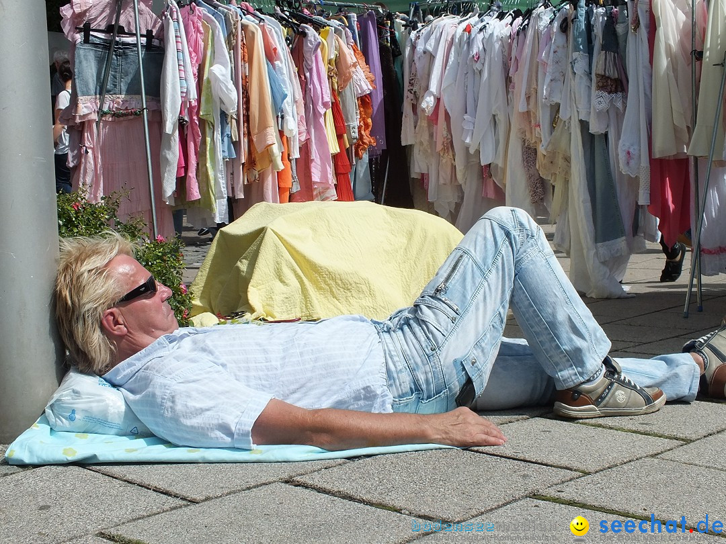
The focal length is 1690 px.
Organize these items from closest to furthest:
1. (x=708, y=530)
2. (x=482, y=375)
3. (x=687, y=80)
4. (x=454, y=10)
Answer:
1. (x=708, y=530)
2. (x=482, y=375)
3. (x=687, y=80)
4. (x=454, y=10)

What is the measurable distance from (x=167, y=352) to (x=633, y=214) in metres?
7.61

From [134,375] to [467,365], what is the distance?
1.06 meters

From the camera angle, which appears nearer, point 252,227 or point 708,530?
point 708,530

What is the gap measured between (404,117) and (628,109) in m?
4.69

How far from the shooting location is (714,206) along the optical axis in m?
10.9

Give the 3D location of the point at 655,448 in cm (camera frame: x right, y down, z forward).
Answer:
(87, 53, 507)

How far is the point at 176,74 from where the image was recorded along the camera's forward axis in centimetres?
1214

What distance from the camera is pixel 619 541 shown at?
11.8 ft

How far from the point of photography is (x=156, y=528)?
397 centimetres

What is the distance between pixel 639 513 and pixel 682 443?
130cm

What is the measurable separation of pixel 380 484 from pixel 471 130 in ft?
34.9

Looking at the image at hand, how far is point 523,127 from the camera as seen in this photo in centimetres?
1402

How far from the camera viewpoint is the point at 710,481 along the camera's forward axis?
4.41 meters

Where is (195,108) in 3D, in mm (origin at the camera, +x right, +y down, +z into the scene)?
(-1244, -1219, 12609)

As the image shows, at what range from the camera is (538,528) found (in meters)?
3.79

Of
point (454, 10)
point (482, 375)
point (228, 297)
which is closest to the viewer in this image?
point (482, 375)

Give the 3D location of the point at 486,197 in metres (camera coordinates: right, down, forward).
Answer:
(1.14, -0.69, 15.69)

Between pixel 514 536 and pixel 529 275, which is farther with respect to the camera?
pixel 529 275

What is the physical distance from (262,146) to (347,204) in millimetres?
3327

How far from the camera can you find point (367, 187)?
54.4 feet

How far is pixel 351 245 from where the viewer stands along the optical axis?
9422 millimetres

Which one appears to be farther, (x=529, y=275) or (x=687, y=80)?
(x=687, y=80)
